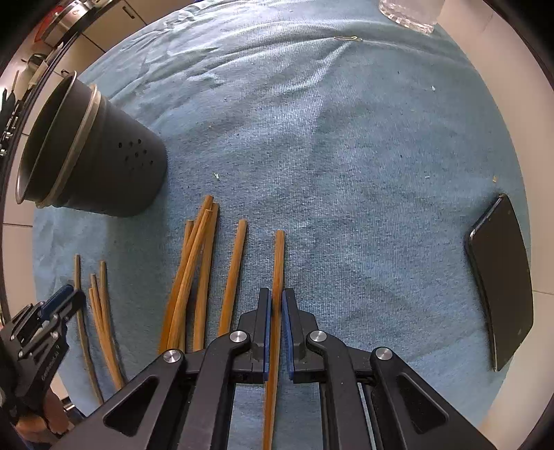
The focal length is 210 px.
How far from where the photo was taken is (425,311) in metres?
0.113

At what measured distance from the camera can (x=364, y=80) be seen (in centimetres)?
12.2

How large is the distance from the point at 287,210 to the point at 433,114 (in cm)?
14.9

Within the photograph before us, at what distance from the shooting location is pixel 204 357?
63 millimetres

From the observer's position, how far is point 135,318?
0.144 metres

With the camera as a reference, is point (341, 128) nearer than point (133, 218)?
Yes

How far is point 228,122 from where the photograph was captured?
137 mm

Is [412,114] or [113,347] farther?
[113,347]

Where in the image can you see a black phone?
(502,277)

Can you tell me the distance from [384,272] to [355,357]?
0.225ft

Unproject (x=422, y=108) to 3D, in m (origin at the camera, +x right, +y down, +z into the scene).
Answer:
(0.120, -0.106, 0.115)

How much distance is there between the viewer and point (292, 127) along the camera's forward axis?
0.426ft

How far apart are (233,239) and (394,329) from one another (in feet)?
0.404

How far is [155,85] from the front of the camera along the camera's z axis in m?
0.151

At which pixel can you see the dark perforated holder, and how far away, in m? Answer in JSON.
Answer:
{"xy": [104, 156], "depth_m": 0.083}

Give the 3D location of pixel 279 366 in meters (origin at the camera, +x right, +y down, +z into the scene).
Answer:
(0.004, 0.086, 0.126)

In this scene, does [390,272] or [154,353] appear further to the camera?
[154,353]

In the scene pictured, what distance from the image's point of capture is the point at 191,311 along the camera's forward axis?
135 millimetres

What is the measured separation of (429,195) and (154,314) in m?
0.221
